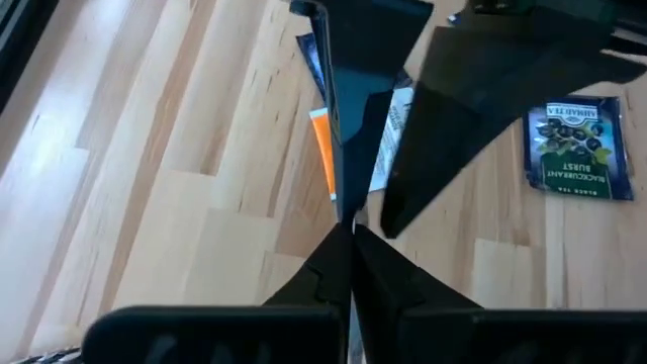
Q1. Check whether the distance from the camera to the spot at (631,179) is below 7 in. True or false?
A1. false

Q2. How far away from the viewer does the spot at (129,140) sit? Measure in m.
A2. 0.241 m

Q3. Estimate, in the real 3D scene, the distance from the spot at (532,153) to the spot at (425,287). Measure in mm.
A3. 204 mm

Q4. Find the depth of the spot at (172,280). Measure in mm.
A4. 210 mm

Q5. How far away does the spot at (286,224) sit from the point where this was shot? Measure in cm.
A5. 21.7 cm

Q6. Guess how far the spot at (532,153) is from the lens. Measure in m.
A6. 0.223 m

